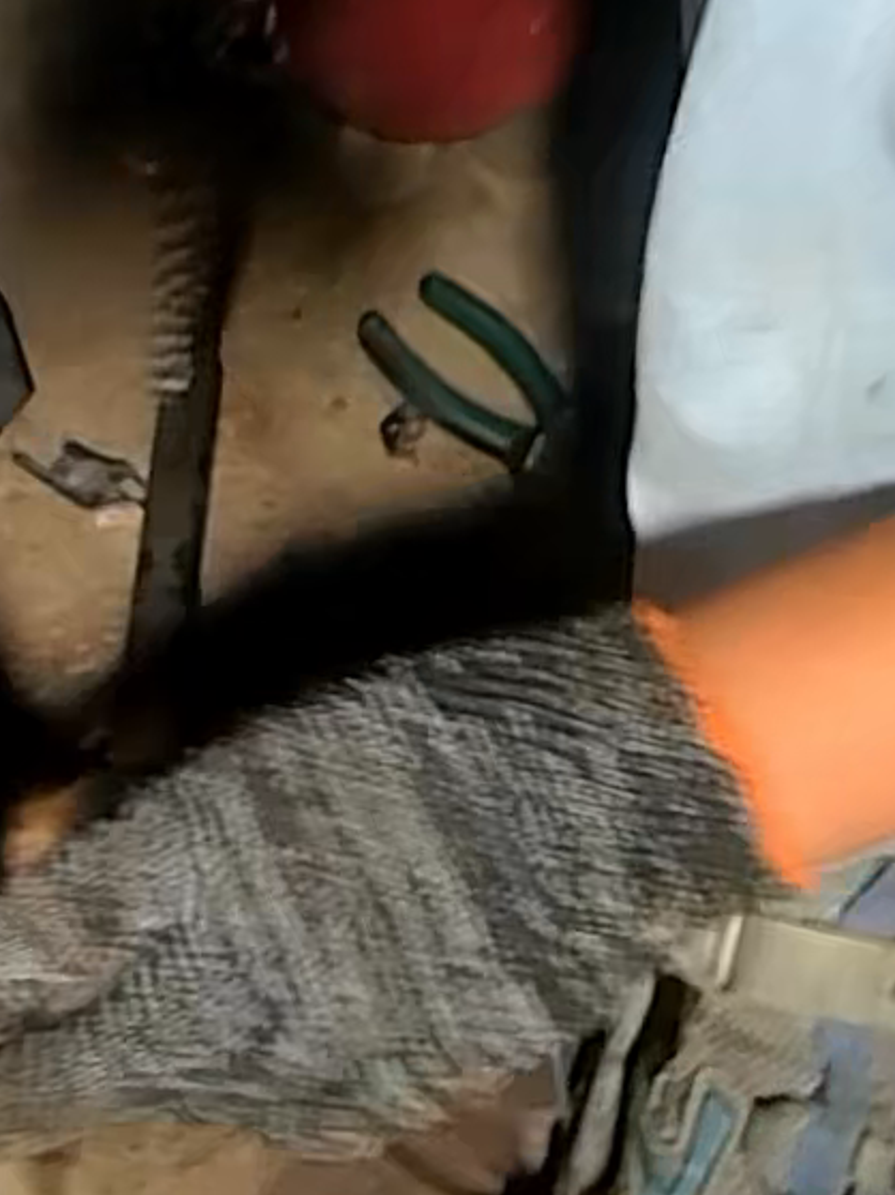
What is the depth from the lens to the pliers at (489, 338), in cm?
56.7
